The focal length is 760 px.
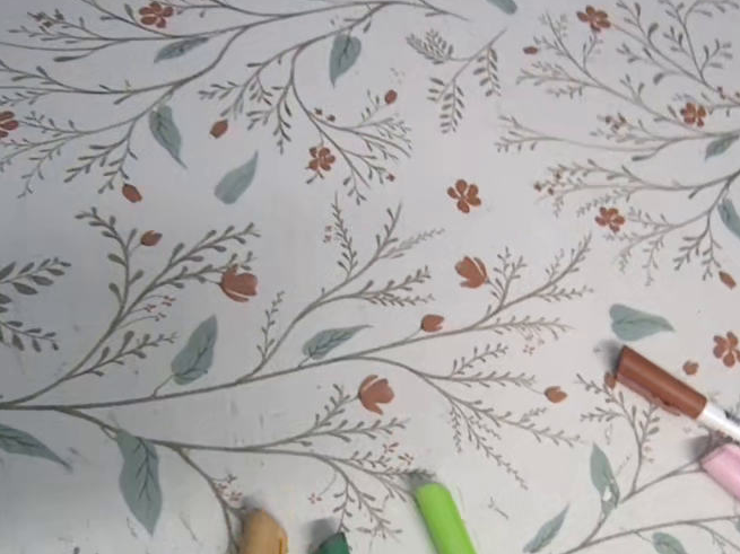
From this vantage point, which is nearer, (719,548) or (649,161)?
(719,548)

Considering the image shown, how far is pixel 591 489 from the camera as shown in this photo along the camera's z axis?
0.31 meters

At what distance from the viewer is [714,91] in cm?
43.3

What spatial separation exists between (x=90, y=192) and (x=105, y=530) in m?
0.14

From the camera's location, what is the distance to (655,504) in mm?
312

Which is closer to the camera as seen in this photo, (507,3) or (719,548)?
(719,548)

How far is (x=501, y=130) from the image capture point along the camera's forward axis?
1.300 feet

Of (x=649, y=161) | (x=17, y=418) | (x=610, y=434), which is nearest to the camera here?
(x=17, y=418)

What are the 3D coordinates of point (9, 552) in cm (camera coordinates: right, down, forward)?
(-12.9, 9.4, 26.8)

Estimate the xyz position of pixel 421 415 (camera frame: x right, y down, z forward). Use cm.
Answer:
(2.3, 5.6, 31.6)

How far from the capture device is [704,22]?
45.8 centimetres

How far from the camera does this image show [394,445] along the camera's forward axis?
1.012 ft

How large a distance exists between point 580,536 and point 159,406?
0.18 m

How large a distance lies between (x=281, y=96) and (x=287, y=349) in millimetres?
127

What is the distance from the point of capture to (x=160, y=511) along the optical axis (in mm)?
282

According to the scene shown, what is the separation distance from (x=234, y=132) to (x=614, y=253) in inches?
7.48

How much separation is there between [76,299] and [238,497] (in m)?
0.10

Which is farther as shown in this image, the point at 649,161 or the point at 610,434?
the point at 649,161

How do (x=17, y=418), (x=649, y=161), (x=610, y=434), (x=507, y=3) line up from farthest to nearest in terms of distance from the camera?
(x=507, y=3) > (x=649, y=161) > (x=610, y=434) > (x=17, y=418)

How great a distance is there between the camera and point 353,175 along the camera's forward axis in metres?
0.37

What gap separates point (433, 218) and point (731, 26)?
0.771 ft

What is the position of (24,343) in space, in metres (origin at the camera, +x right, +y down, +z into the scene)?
(-0.137, 0.026, 0.306)

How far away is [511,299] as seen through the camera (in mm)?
350
